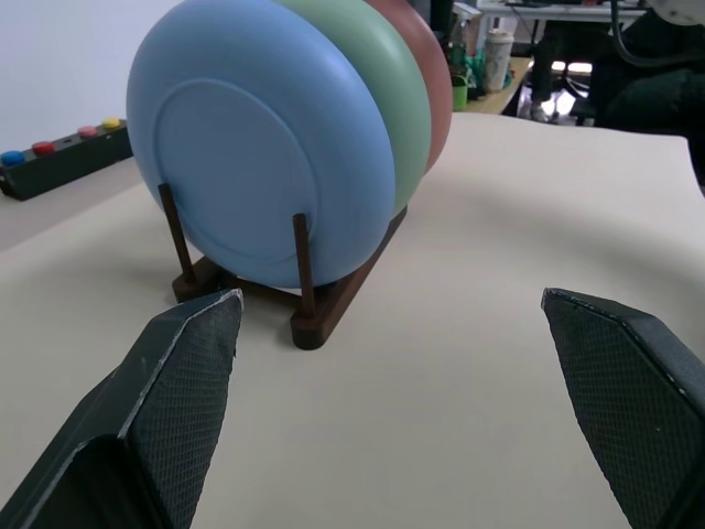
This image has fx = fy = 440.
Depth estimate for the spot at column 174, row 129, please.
Approximately 25.8 cm.
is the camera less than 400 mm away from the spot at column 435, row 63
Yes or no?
yes
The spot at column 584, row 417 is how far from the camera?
8.5 cm, roughly.
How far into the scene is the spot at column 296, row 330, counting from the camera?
Looks like 28.8 cm.
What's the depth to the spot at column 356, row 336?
30.4 cm.
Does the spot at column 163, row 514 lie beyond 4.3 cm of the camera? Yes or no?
yes
